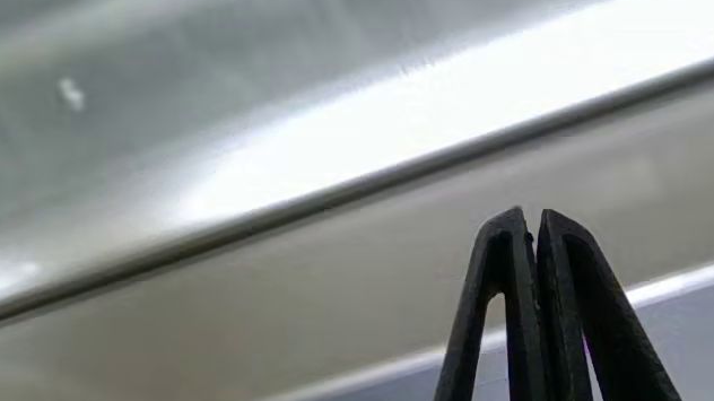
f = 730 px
(1) what depth is the spot at pixel column 207, row 235 at
a) 138.8 cm b) 25.7 cm c) 79.1 cm d) 45.1 cm
Solution: b
(2) The spot at pixel column 707, row 53 is how far from the spot at pixel column 646, row 60?
Solution: 1.9 cm.
(3) I want to know how far the spot at pixel column 650, row 77 is from the spot at pixel column 661, row 141.
Solution: 2.1 cm.
(4) Distance of the spot at pixel column 606, row 8 from the lens?
a) 20.9 cm b) 10.5 cm c) 2.6 cm d) 5.3 cm
Solution: a
(5) Tell me the distance from the viewpoint to the spot at pixel column 655, row 11.
a) 14.2 cm b) 20.6 cm c) 29.8 cm
Solution: b
